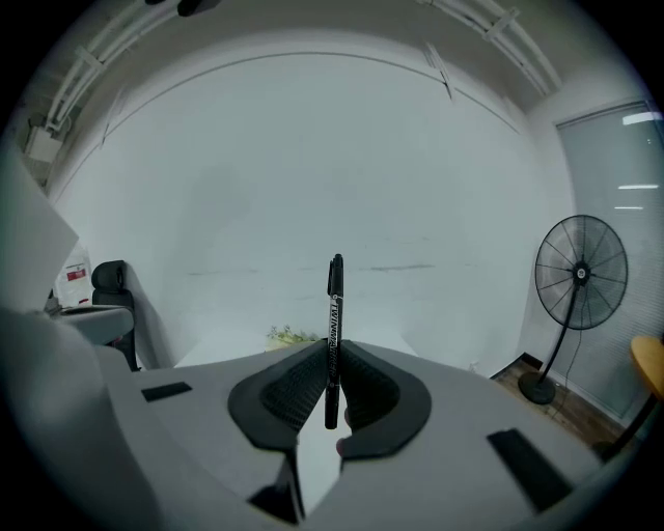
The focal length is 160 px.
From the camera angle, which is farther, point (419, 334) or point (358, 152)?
point (419, 334)

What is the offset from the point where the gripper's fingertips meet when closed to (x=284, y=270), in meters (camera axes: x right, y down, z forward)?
(-0.173, -0.026, 0.455)

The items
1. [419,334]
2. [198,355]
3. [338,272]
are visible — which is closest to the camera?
[338,272]

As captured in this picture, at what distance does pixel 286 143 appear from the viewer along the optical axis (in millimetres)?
512

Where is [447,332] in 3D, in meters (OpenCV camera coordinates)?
(0.598, 0.366, 0.676)

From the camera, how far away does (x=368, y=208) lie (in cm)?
57.3

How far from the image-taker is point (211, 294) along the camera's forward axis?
1.763ft

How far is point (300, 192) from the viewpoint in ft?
1.773

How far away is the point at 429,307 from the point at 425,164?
25.85 inches

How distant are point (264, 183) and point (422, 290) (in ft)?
2.582

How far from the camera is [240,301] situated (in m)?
0.553

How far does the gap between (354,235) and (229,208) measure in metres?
0.488

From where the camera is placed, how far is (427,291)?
2.086 ft

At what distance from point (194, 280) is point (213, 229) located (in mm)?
231

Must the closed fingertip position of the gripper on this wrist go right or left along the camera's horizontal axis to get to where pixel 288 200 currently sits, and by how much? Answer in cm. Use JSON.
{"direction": "left", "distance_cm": 15.7}

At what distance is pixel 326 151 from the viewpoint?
0.533m

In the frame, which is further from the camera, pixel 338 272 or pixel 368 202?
pixel 368 202

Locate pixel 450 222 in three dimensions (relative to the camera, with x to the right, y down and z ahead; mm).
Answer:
(545, -188, 619)

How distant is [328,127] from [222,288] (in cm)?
78.1

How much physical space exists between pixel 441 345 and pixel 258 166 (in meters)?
1.195

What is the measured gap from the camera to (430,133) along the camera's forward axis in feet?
1.858

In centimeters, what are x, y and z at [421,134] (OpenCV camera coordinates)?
(42.0, -61.4, 56.3)

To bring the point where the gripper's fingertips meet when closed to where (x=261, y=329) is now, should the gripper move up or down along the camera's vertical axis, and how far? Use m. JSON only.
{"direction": "down", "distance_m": 0.216}

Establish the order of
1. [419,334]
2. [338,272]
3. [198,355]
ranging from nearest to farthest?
1. [338,272]
2. [198,355]
3. [419,334]

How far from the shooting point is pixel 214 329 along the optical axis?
21.67 inches

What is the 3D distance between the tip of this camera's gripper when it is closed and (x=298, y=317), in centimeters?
51.9
